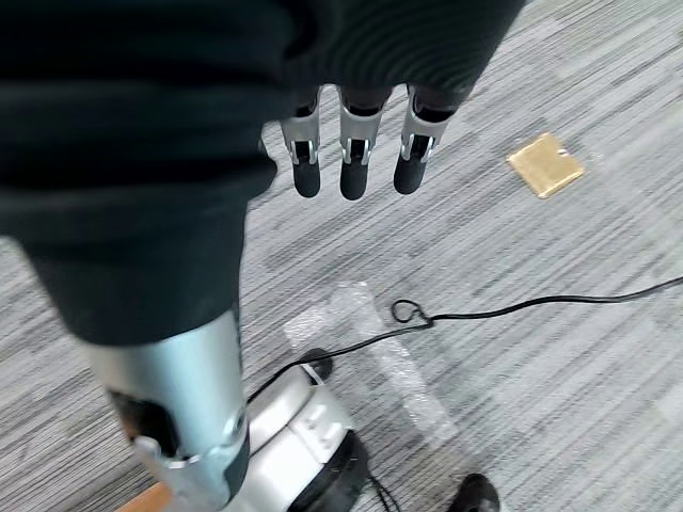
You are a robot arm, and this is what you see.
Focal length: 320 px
Q1. Estimate the distance between the camera and the surface at [316, 256]. Answer in cm. Leave out the unit.
A1. 69.5

Q2. How much is the distance from the surface at [422, 163] to the grey streaked floor seen at [555, 353]? Answer in cm. Leave out the unit.
A2. 67.9

Q3. Determine the distance from the surface at [550, 313] to the surface at [546, 53]. Answer in cm. Leave out the unit.
A3. 66.6

Q4. Can you tell how far the grey streaked floor seen at [555, 353] is from the camera? Answer in cm. Leave out the unit.
A4. 65.0

